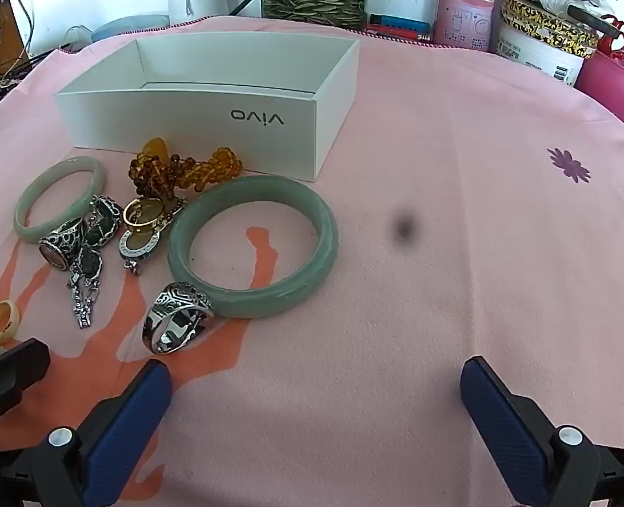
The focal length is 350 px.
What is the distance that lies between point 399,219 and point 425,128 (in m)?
0.09

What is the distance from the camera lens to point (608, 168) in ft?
0.62

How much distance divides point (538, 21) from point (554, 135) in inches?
4.69

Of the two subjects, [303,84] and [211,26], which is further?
[211,26]

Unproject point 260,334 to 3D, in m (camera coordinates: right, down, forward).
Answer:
(-0.018, 0.029, 0.123)

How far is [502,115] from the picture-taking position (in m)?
0.22

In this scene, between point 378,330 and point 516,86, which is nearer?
point 378,330

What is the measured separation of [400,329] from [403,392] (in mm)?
24

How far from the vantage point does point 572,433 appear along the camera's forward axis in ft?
0.19

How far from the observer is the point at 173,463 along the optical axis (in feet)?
0.30

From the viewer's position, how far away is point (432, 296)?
130 mm

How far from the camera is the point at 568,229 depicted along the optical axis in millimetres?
152

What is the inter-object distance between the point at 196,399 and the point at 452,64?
0.31m

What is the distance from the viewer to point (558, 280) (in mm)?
133

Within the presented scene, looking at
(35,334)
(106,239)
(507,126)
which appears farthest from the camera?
(507,126)

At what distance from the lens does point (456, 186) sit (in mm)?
170

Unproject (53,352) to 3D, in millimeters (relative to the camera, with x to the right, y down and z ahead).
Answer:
(-110, 41, 115)

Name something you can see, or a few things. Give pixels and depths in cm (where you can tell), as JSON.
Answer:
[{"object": "white vivo box", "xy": [213, 103], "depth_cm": 15.1}, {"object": "amber bead string", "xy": [184, 169]}, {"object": "pink basket", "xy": [613, 83]}]
